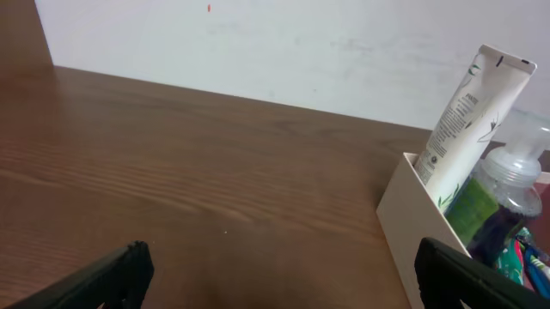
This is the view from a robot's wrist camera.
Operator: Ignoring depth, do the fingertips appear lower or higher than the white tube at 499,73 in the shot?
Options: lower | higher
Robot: lower
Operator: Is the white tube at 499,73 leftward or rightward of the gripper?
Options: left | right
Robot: right
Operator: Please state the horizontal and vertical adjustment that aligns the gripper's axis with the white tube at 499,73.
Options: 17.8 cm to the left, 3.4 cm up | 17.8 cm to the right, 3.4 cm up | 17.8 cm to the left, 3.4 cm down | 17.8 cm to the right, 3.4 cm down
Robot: 17.8 cm to the right, 3.4 cm up
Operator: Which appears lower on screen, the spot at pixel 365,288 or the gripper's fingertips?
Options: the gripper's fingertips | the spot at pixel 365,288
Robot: the spot at pixel 365,288
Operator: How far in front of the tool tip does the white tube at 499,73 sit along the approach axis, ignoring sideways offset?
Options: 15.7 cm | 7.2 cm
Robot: 15.7 cm
